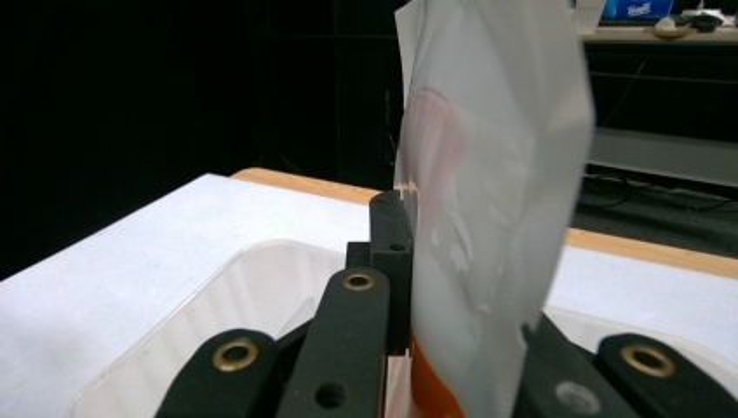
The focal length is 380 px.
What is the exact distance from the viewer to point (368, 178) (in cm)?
157.9

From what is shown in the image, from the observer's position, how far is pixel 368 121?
1468 millimetres

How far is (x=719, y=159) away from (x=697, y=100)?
0.238 m

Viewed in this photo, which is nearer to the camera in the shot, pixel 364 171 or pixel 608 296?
pixel 608 296

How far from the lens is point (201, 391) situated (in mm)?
52

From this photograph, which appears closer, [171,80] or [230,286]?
[230,286]

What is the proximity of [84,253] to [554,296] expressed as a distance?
1.477 ft

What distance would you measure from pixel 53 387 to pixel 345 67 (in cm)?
122.4

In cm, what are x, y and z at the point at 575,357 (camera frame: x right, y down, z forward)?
(3.1, 2.2, 5.6)

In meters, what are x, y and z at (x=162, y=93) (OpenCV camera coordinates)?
(-0.548, -0.308, 1.003)

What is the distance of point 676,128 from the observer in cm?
142.3

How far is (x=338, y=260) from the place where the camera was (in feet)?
0.702

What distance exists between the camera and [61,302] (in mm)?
326

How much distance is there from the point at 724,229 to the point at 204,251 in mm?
1987

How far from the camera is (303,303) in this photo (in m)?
0.231

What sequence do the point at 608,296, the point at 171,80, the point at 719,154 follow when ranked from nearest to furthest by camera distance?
the point at 608,296 → the point at 171,80 → the point at 719,154

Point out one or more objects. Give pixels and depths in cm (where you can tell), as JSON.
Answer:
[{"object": "pouch", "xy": [488, 216]}, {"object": "container", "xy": [216, 296], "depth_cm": 20.4}]

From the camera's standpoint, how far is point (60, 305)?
0.323 m
